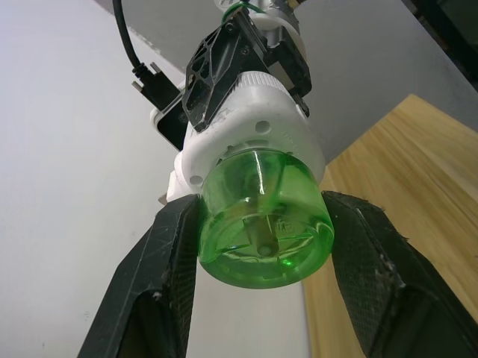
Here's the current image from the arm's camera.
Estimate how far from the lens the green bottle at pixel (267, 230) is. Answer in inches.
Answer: 3.3 in, roughly.
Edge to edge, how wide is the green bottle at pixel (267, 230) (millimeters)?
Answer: roughly 36 mm
